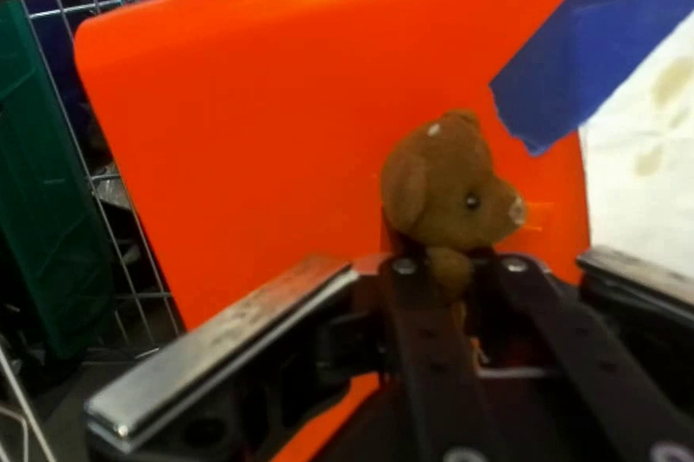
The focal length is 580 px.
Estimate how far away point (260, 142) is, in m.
0.186
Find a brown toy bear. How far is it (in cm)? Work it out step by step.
Position in the image: (453, 207)
Edges: (407, 137), (490, 247)
Size in the image = sqrt((490 - 407)^2 + (247 - 137)^2) = 138 px
True size: about 3.3 cm
Distance = focal length * true size / size in the image = 580 * 3.3 / 138 = 13.9 cm
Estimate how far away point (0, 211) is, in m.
0.402
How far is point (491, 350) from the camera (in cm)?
12.8
